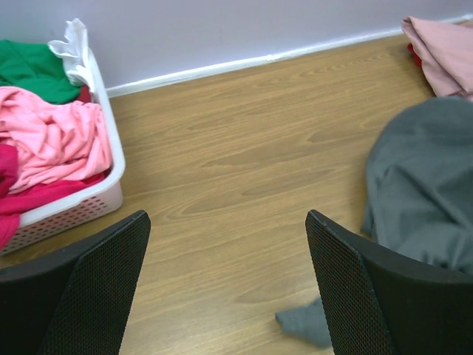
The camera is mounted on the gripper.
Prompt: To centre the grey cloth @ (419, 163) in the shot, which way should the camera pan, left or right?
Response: right

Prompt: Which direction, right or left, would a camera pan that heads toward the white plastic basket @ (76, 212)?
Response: left

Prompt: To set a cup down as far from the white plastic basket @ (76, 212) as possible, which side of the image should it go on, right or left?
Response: right

